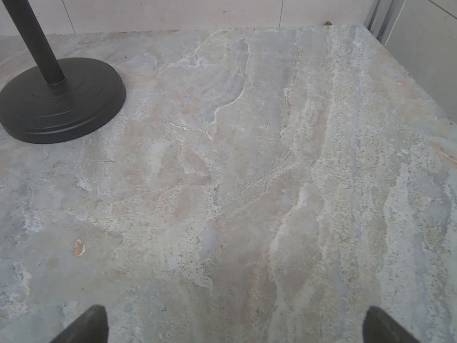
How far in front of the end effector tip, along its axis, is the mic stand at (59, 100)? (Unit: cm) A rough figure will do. 19
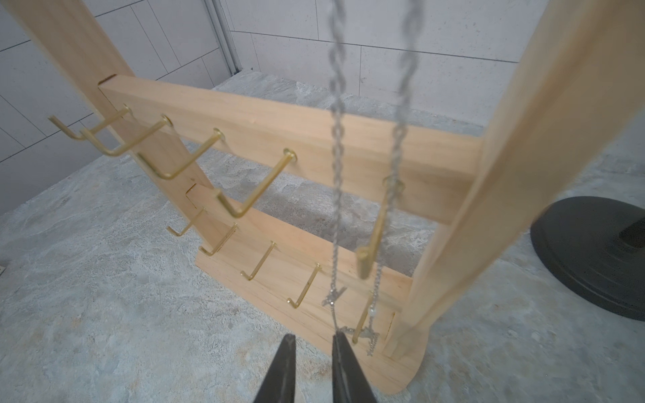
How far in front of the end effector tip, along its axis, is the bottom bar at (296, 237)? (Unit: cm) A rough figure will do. 8
